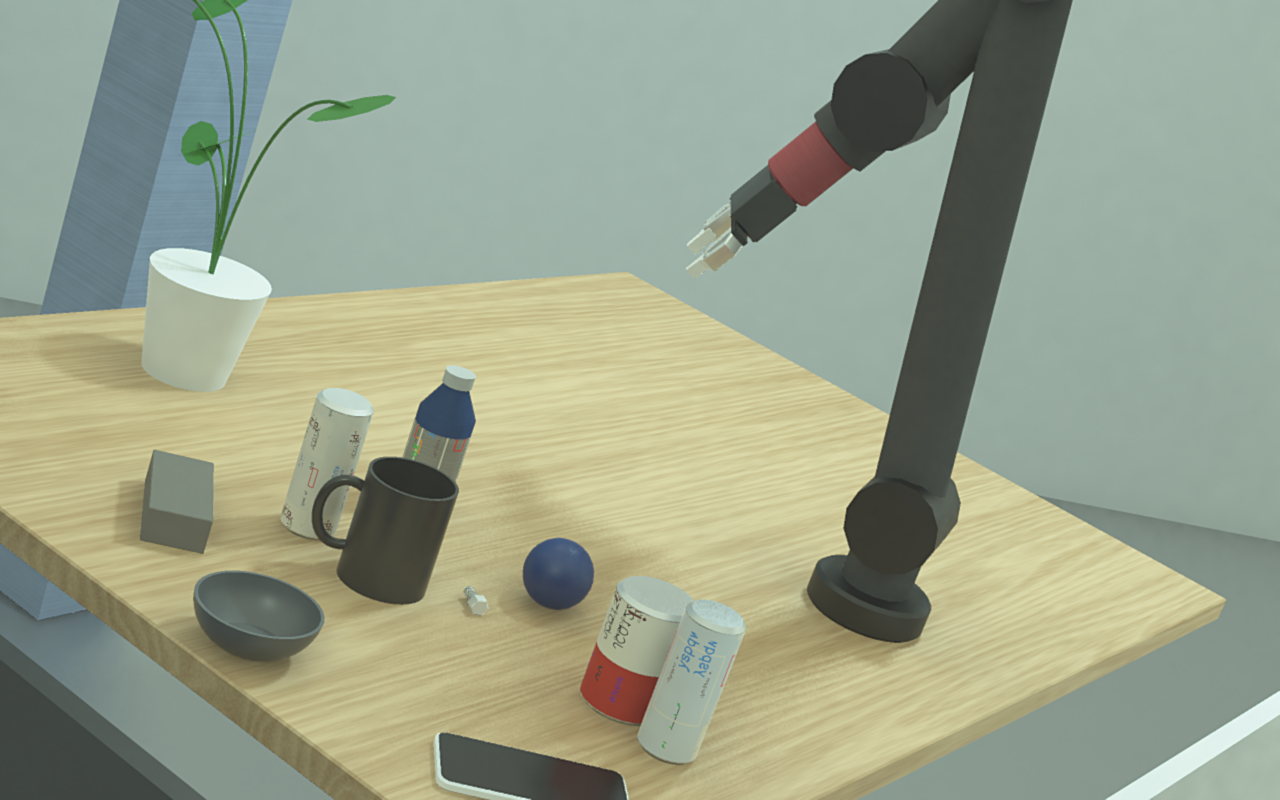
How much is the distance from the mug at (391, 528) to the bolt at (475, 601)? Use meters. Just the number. 0.11
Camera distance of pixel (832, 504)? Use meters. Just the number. 2.50
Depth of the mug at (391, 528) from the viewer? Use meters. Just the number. 1.87
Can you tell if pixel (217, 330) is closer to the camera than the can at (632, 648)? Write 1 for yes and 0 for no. 0
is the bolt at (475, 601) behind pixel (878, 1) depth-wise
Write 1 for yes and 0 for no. 0
